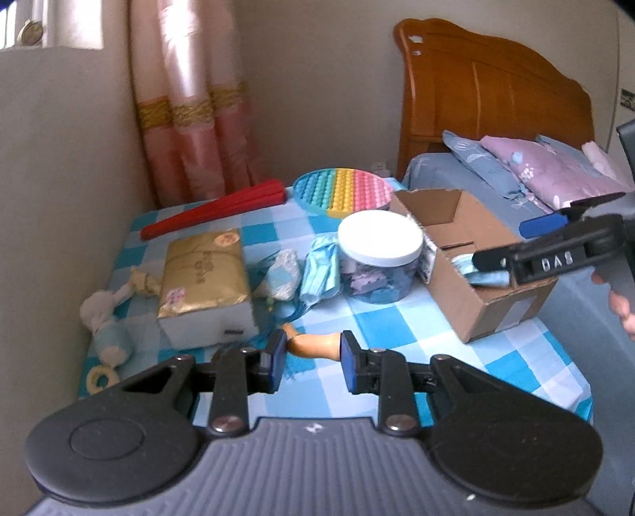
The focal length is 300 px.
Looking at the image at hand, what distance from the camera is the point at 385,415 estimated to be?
0.208 feet

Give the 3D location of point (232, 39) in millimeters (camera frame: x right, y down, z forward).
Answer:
(-189, -522, 513)

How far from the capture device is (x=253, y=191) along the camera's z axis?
1.754ft

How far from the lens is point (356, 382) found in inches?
3.99

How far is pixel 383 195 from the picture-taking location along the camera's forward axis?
545 mm

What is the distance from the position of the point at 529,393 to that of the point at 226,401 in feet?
0.27

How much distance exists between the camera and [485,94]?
1.04m

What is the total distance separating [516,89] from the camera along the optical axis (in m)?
1.04

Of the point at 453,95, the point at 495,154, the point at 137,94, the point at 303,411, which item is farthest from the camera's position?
the point at 453,95

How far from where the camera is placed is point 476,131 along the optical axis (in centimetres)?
111.5

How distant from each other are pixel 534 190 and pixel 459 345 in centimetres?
83.3

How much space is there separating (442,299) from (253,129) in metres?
1.06

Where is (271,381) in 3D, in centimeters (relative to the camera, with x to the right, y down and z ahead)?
(-1.6, 4.2, 10.2)

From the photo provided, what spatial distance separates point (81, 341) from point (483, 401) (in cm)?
39.7

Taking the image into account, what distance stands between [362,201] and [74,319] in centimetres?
49.2

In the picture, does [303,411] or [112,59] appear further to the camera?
[112,59]

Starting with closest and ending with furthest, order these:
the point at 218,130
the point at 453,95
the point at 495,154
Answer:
the point at 218,130
the point at 495,154
the point at 453,95

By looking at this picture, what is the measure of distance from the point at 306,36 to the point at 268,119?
1.293 ft

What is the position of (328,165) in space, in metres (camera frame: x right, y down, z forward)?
(0.064, -0.457, 1.297)

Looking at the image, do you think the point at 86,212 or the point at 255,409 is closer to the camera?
the point at 255,409

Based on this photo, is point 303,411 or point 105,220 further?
point 105,220

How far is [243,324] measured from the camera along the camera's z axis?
0.935 feet

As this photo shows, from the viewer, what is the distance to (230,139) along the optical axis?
651 millimetres
